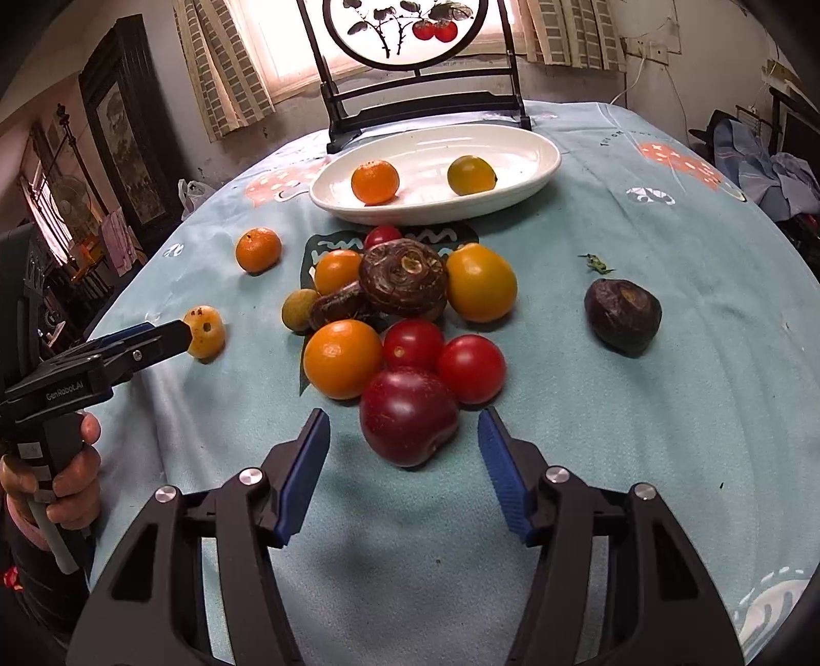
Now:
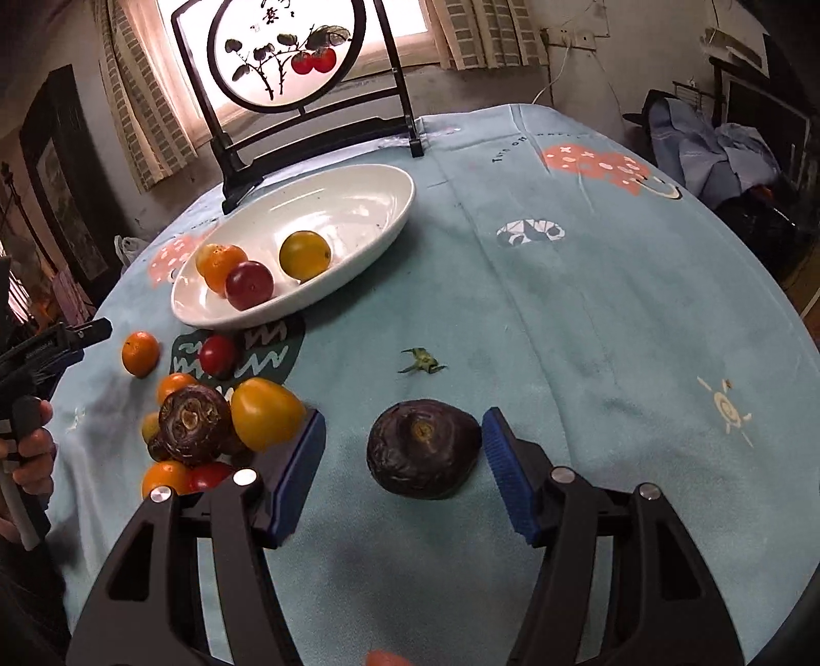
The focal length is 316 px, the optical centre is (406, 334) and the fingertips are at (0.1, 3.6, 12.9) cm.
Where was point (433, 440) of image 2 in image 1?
[637, 302]
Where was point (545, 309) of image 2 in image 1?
[670, 247]
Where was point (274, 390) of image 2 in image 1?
[496, 255]
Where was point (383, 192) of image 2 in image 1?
[525, 147]
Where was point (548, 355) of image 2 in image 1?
[676, 277]
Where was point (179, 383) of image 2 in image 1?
[347, 256]
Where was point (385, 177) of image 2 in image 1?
[524, 136]
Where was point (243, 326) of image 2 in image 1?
[408, 223]
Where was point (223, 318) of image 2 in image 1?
[392, 211]
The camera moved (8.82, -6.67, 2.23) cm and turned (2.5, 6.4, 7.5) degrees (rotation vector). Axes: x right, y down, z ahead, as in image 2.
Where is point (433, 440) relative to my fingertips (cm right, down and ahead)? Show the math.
Match in image 1: (637, 302)
Lens distortion: too large to triangulate
Depth by eye ≈ 11.8 cm
Right of the camera = (x - centre x) · depth / focal length = (433 - 406) · 11.8 / 316 = 1.0 cm
Down from the camera = (y - centre y) · depth / focal length = (440 - 334) · 11.8 / 316 = 4.0 cm
Offset = (right, down, depth) - fingertips = (1.0, 4.0, 11.8) - (0.1, 3.6, 12.9) = (0.9, 0.4, -1.1) cm
Between the fingers? yes
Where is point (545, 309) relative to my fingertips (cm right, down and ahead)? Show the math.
Match in image 1: (670, 247)
Lens distortion: too large to triangulate
Depth by eye ≈ 16.8 cm
Right of the camera ≈ 8.0 cm
Down from the camera ≈ -1.4 cm
Offset = (right, down, depth) - fingertips = (8.0, -1.4, 16.8) - (0.1, 3.6, 12.9) = (7.9, -5.0, 3.9) cm
Between the fingers? no
